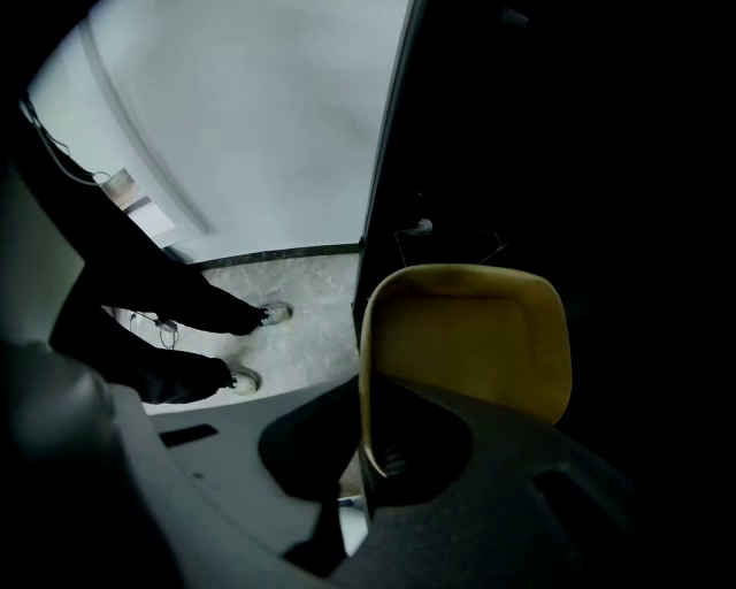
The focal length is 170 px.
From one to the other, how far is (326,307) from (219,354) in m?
0.60

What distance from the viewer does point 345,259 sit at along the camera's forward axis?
0.95m

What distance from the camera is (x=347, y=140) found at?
1.220ft

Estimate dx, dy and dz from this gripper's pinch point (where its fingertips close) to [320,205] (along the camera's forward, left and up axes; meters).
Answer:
(0.482, 0.172, 0.373)

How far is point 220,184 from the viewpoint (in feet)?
1.29

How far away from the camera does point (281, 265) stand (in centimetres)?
88.0

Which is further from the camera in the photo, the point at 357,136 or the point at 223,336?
the point at 223,336

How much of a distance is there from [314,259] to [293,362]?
54.2cm

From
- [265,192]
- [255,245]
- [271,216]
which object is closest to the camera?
[265,192]

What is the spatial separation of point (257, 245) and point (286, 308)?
335mm

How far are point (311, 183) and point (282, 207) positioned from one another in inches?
5.98

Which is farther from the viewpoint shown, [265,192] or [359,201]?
[359,201]

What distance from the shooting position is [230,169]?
1.186 ft

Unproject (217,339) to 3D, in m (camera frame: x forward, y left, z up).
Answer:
(0.698, 0.761, -0.242)

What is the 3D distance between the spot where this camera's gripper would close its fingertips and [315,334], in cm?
74.5

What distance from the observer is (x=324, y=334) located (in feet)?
2.63

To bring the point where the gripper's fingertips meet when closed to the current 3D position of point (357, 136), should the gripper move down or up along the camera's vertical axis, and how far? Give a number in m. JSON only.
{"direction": "up", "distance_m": 0.458}

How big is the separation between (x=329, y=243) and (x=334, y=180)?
0.36m

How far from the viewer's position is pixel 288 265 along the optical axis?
0.89 metres

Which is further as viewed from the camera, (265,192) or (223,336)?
(223,336)

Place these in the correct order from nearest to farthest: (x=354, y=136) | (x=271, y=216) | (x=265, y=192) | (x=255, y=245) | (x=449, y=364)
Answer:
(x=449, y=364) → (x=354, y=136) → (x=265, y=192) → (x=271, y=216) → (x=255, y=245)

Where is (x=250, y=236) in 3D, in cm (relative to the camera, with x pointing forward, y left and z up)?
(65.6, 51.9, 24.4)

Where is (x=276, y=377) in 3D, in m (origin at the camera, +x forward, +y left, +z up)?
(0.697, 0.424, -0.395)

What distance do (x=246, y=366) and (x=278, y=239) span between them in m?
0.62

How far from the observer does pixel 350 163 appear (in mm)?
443

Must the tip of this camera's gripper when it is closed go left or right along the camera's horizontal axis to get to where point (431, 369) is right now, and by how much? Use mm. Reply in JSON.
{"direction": "right", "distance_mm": 63}

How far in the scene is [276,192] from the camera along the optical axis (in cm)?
49.2
